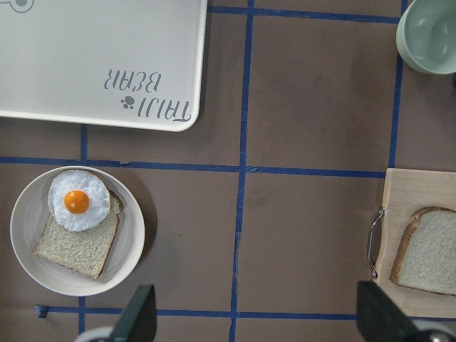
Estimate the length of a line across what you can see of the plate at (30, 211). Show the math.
Real span ≈ 19.6 cm
Edges: (10, 231), (144, 231)
Span in the image = 144 − 10 = 134 px
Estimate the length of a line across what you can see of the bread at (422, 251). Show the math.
Real span ≈ 13.3 cm
Edges: (422, 207), (422, 289)
Span in the image = 289 − 207 = 82 px
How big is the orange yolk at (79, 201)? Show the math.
Real span ≈ 3.4 cm
Edges: (64, 201), (88, 201)
Span in the image = 88 − 64 = 24 px
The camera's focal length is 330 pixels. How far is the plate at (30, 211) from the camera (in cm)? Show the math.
Depth = focal length × real span / span in the image = 330 × 19.6 / 134 = 48.3 cm
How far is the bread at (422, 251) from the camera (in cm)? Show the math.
Depth = focal length × real span / span in the image = 330 × 13.3 / 82 = 53.5 cm
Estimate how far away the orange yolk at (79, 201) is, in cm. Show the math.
Depth = focal length × real span / span in the image = 330 × 3.4 / 24 = 46.8 cm
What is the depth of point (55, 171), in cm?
48.1
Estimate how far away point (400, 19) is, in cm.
46.8
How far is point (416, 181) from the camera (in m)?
0.512
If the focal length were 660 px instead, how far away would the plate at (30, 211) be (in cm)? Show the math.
Depth = focal length × real span / span in the image = 660 × 19.6 / 134 = 96.5 cm
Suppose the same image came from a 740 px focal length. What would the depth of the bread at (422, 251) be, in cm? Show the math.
Depth = focal length × real span / span in the image = 740 × 13.3 / 82 = 120.0 cm
